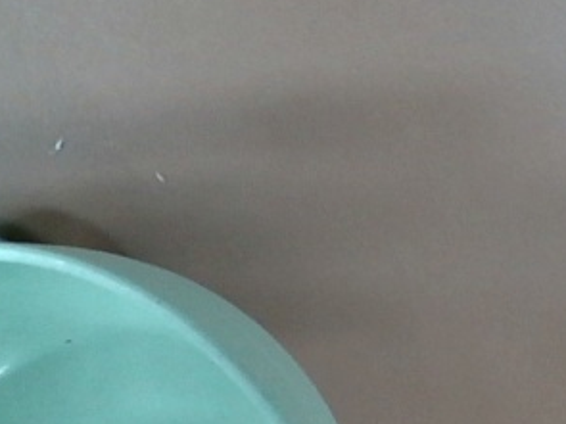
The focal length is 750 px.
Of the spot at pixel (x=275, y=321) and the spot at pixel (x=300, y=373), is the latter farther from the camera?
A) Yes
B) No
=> B)
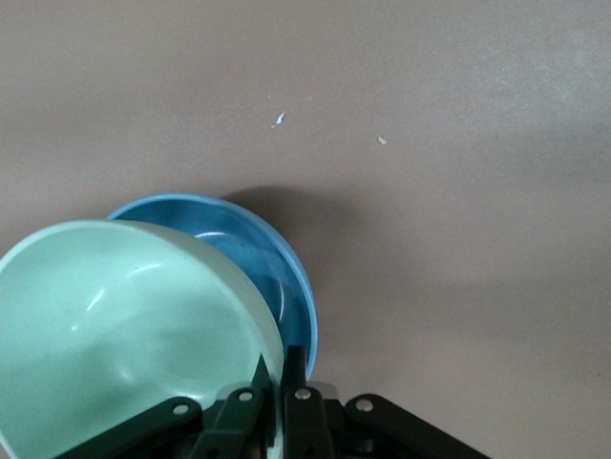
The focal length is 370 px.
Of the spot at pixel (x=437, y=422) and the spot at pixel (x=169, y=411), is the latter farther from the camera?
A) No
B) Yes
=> A)
